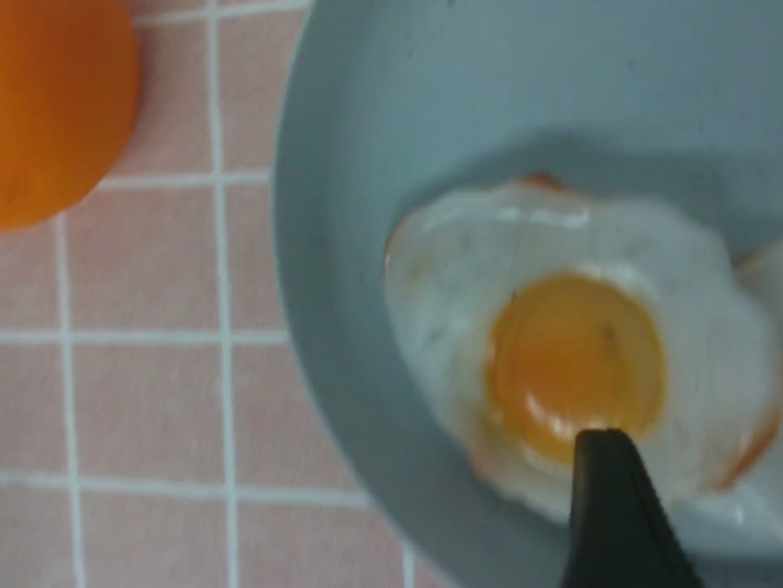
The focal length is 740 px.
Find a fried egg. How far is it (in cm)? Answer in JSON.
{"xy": [577, 323], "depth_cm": 15.7}
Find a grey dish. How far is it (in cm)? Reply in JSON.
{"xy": [737, 107], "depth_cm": 15.7}
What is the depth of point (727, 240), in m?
0.16
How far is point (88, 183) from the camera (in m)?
0.18
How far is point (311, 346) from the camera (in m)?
0.17
